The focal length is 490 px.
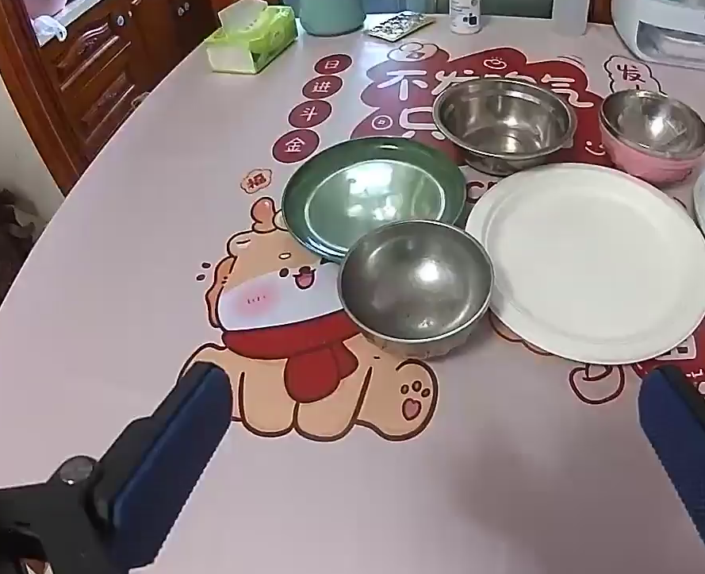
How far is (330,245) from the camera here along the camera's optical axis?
0.439 m

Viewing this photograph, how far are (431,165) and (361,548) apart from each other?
1.170 ft

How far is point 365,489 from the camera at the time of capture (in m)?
0.314

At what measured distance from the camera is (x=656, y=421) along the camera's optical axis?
0.095 m

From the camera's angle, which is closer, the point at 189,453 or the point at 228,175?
the point at 189,453

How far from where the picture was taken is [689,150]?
0.372 m

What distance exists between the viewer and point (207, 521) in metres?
0.312

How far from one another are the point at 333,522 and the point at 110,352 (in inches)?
9.94

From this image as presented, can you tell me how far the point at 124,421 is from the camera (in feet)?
1.205

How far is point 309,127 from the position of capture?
0.575 metres

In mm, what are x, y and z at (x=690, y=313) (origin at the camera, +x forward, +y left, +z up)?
(329, -272, -30)

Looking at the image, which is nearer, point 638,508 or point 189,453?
point 189,453

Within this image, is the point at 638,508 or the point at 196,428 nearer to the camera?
the point at 196,428

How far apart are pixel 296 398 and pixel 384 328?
88mm

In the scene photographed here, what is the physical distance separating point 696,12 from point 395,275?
59.4 centimetres

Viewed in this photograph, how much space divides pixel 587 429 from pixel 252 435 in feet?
0.794

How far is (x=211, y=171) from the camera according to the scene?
0.548 m

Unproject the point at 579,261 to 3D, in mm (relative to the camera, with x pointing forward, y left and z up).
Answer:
(396, -198, 20)

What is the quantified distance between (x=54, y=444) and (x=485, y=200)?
457 mm

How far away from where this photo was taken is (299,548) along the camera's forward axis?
29.5cm

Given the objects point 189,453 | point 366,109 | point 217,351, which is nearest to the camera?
point 189,453

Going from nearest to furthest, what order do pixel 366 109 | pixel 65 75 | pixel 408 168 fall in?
pixel 408 168
pixel 366 109
pixel 65 75

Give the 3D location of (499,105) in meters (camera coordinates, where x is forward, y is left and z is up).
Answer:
(0.510, -0.164, 0.206)
